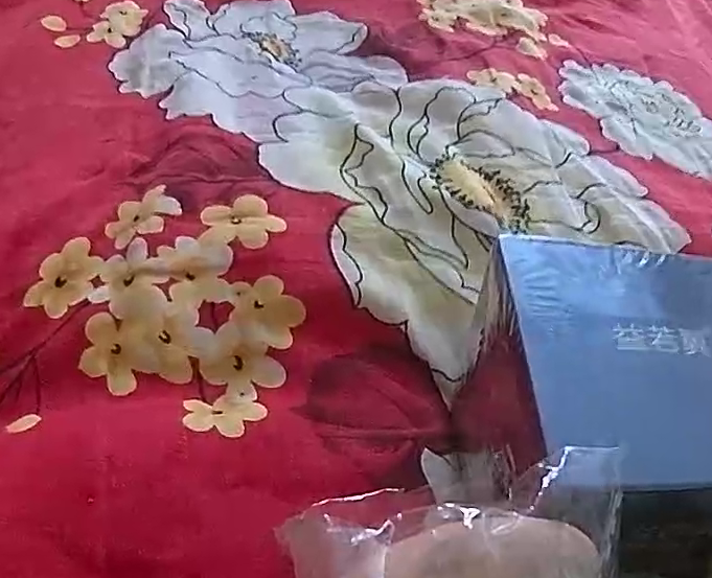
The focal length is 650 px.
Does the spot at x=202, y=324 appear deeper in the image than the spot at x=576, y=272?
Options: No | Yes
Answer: Yes
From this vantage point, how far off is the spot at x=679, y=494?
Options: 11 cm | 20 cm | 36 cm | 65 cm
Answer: 11 cm
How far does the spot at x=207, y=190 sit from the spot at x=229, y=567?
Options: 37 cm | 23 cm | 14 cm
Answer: 14 cm
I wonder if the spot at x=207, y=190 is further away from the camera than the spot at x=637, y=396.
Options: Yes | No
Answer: Yes
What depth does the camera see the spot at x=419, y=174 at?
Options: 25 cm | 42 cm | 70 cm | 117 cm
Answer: 25 cm
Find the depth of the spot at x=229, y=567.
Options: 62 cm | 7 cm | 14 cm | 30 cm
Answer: 14 cm
